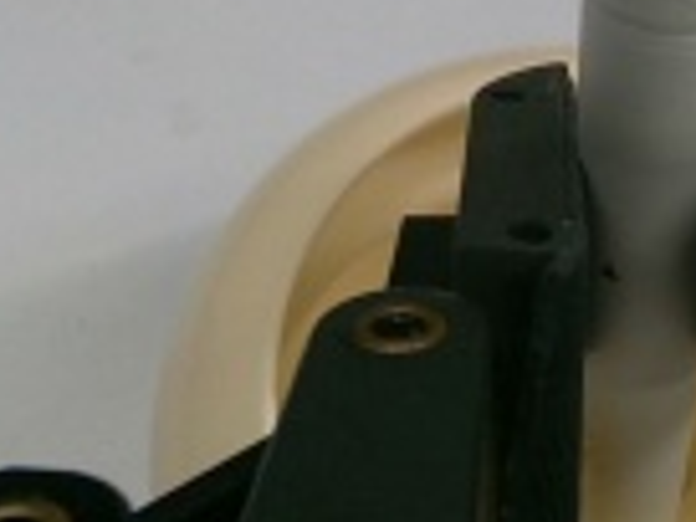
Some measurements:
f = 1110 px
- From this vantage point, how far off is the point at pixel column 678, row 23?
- 82 mm.
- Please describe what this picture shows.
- The picture shows dark mechanical parts, apparently belonging to a gripper, in front of a round cream-coloured object and beside a pale cylindrical object, with a pale surface behind them.
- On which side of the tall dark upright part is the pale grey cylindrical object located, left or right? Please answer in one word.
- Right
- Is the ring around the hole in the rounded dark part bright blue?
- No, the ring around that hole is brass-coloured.
